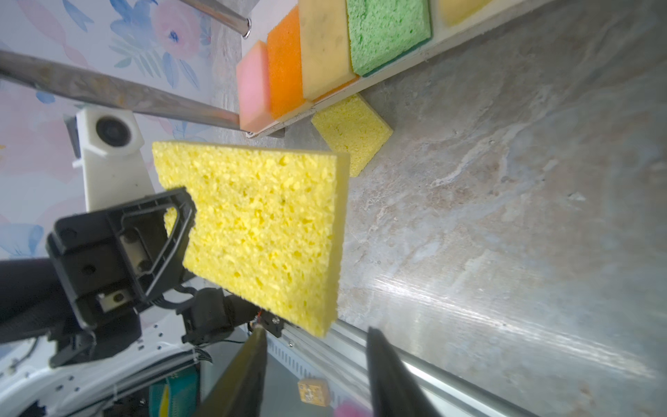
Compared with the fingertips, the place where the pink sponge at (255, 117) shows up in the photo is higher.
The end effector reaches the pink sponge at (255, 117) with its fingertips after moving 0.10 m to the left, 0.05 m up and 0.31 m forward.
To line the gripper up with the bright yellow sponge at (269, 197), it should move 0.02 m to the left and 0.05 m up.
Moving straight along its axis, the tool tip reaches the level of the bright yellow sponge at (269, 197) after 0.03 m.
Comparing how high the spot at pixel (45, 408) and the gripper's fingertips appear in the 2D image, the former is lower.
